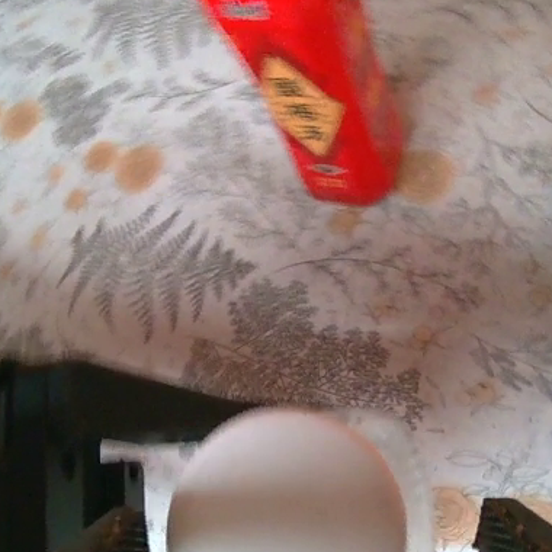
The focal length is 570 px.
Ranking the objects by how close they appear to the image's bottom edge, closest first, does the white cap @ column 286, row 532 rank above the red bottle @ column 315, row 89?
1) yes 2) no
1)
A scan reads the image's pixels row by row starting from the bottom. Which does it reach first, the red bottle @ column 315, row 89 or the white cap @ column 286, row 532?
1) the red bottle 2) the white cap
2)
